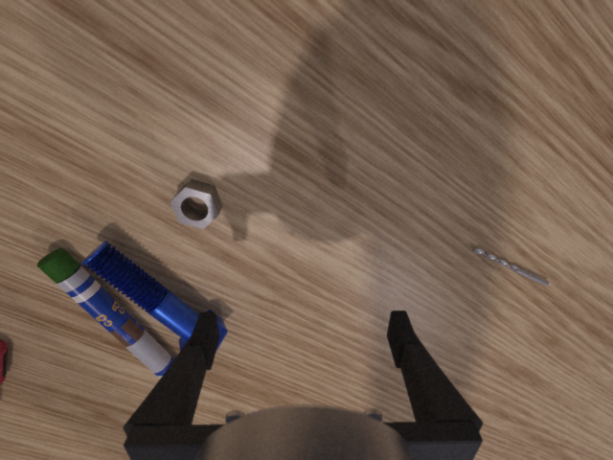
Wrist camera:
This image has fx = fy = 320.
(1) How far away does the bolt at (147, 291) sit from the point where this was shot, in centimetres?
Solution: That's 16.6 centimetres.
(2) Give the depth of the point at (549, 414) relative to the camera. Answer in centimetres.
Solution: Estimated at 26.6 centimetres.
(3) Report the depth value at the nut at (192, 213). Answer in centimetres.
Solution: Approximately 15.6 centimetres.
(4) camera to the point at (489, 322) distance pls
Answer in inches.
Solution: Roughly 8.2 inches.
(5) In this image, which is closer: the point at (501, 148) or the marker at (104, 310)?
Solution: The point at (501, 148) sits closer.
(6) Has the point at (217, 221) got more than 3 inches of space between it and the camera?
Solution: Yes
